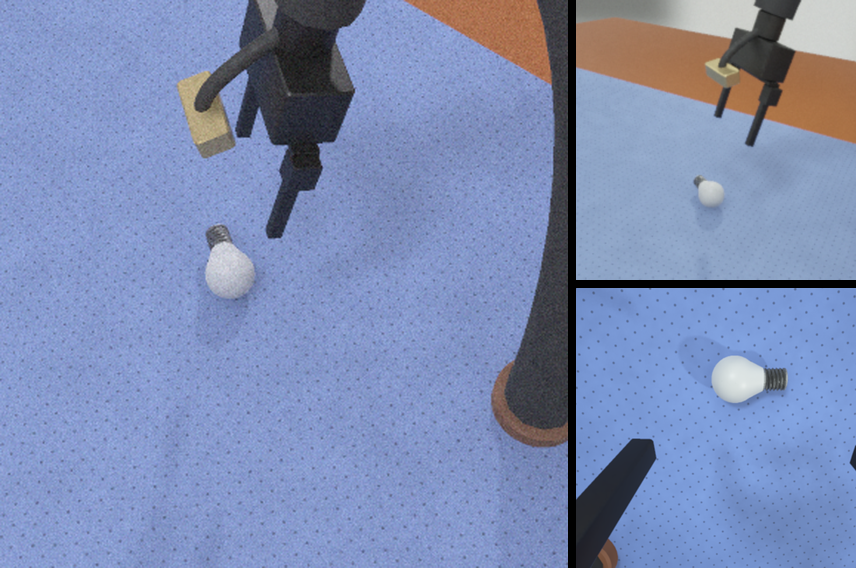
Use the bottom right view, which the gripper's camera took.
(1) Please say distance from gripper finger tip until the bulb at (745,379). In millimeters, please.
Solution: 117
